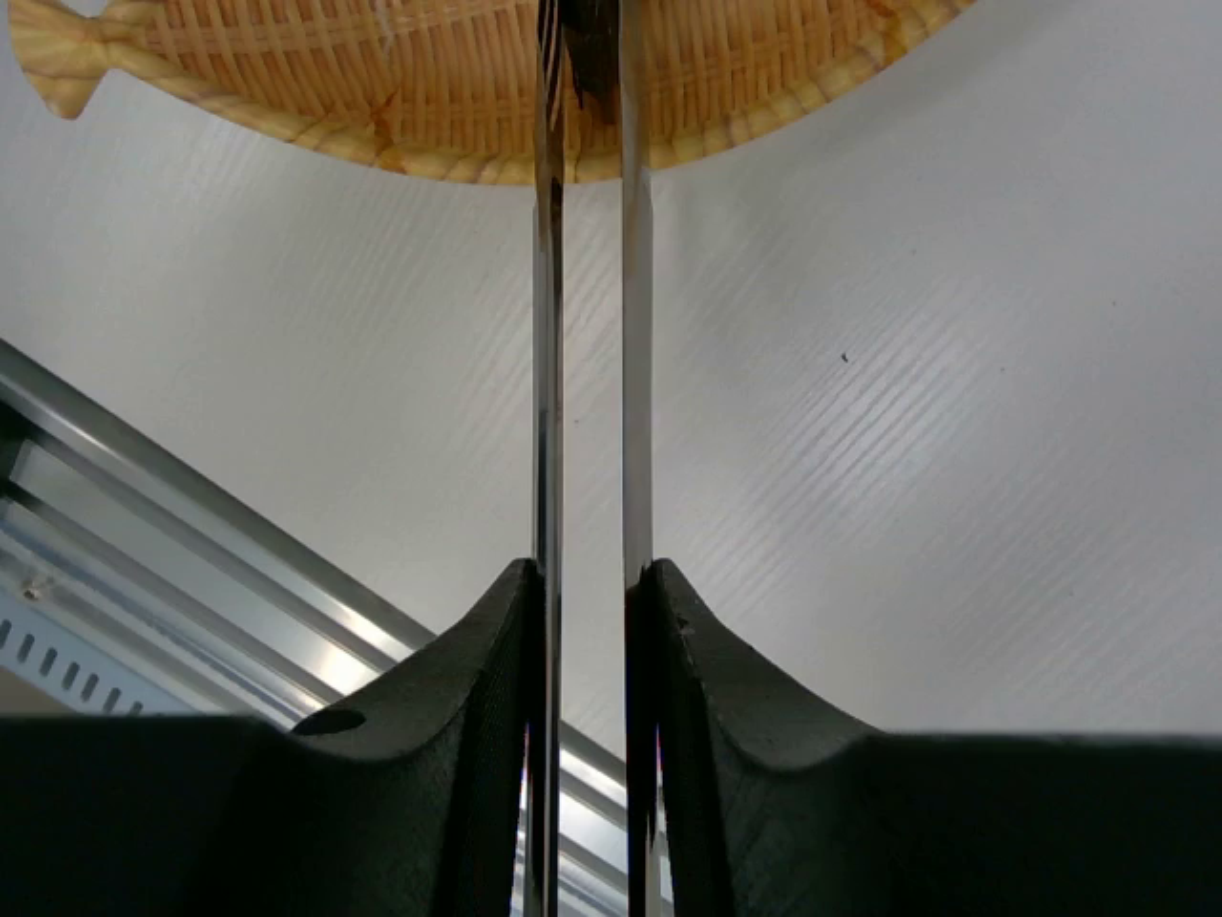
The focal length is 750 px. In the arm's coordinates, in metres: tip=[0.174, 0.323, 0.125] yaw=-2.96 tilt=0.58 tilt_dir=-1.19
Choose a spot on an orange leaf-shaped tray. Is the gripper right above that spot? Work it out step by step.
Orange leaf-shaped tray: pixel (417, 86)
Going straight down, the gripper lands at: (637, 427)
Offset right in the picture ≈ -0.064 m
Offset up in the picture ≈ 0.102 m
Picture right, in the arm's axes = (cos(yaw), sin(yaw)) = (cos(-2.96), sin(-2.96)) = (-0.984, -0.181)
Picture up, in the arm's axes = (-sin(yaw), cos(yaw)) = (0.181, -0.984)
Move = offset right · picture right + offset up · picture up = -0.064 · (-0.984, -0.181) + 0.102 · (0.181, -0.984) = (0.081, -0.089) m
Goal = tip + move = (0.174, 0.323) + (0.081, -0.089) = (0.255, 0.234) m
Distance to move = √(0.081² + (-0.089)²) = 0.120 m
Lined up (within 0.02 m)? 0.120 ≥ 0.02, so no
